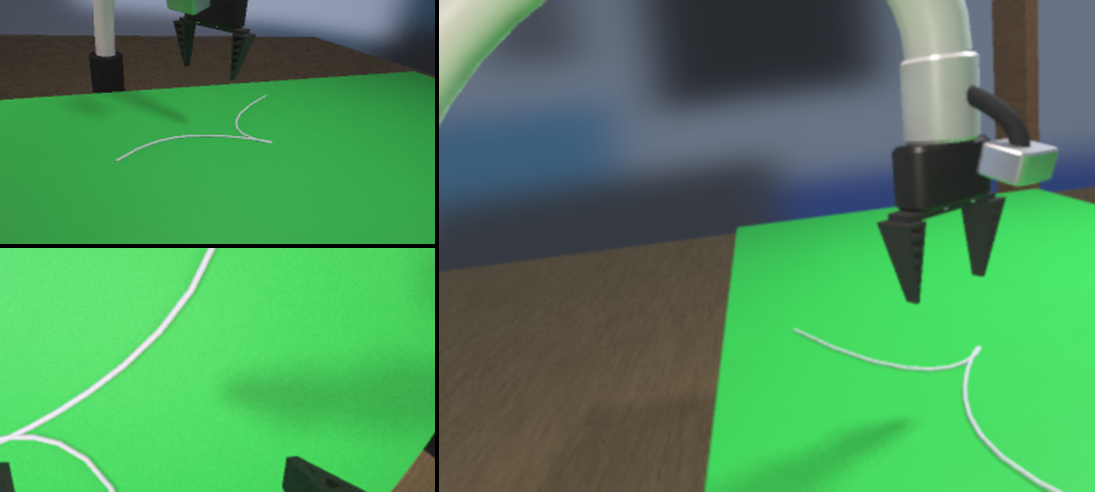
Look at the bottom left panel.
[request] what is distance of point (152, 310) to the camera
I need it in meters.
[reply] 0.201 meters.
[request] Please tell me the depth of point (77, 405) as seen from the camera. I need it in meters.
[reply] 0.207 meters.
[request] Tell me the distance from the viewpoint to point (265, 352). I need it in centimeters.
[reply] 22.1 centimeters.
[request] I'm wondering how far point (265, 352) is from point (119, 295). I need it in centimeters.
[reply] 9.0 centimeters.
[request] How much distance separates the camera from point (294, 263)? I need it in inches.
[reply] 8.2 inches.
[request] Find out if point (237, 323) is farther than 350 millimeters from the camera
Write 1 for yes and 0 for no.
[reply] 0
